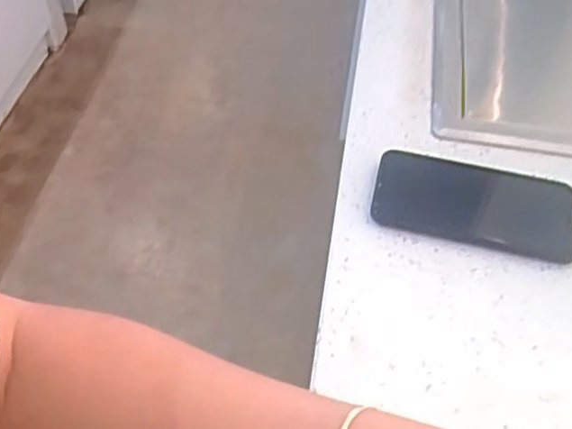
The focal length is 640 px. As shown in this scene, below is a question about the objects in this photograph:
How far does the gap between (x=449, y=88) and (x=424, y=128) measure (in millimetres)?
51

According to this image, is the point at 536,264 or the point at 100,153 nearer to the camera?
the point at 536,264

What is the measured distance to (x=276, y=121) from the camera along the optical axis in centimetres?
163.4

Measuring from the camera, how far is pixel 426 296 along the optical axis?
473 millimetres

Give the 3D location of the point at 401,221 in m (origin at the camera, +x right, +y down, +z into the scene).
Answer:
(0.090, 0.005, 0.510)

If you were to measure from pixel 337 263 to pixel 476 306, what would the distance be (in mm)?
105

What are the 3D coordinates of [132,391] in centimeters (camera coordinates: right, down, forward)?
(-6.1, 7.0, 25.3)

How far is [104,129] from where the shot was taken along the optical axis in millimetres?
1626

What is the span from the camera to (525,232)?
1.658 ft

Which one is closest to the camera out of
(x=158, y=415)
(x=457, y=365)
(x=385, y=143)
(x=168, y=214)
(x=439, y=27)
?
(x=158, y=415)

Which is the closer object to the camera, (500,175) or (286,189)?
(500,175)

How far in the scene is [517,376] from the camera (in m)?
0.441

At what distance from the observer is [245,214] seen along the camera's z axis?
1.466m

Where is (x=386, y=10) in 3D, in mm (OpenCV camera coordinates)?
(110, -222, 706)

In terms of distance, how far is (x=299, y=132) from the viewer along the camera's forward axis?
5.273 feet

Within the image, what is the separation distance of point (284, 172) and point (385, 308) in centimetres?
108.5

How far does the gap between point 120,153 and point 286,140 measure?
414mm

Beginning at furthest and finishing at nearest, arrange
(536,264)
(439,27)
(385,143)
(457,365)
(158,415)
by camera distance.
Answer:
(439,27)
(385,143)
(536,264)
(457,365)
(158,415)

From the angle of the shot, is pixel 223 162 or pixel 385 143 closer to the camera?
pixel 385 143

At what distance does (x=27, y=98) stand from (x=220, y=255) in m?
0.731

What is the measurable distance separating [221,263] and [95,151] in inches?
18.89

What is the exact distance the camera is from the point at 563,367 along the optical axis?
1.457 ft

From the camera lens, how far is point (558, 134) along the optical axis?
0.585 meters
